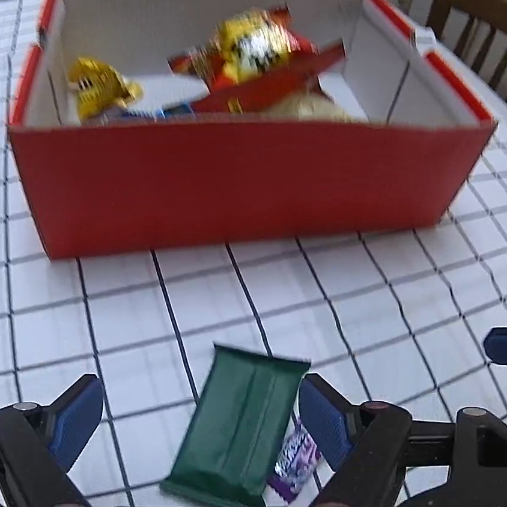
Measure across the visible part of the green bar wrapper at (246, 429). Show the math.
True span ≈ 4.8 cm
Edge pixels: (194, 413), (282, 441)
Apparent span = √((282 − 194)² + (441 − 413)²) = 92 px
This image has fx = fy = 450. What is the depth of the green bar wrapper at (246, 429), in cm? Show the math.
Distance = focal length × true span ÷ apparent span = 450 × 4.8 ÷ 92 = 23.5 cm
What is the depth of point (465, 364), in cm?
25.6
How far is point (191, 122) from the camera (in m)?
0.196
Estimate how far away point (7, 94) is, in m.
0.378
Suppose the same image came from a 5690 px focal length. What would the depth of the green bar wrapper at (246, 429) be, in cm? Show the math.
Distance = focal length × true span ÷ apparent span = 5690 × 4.8 ÷ 92 = 296.9 cm
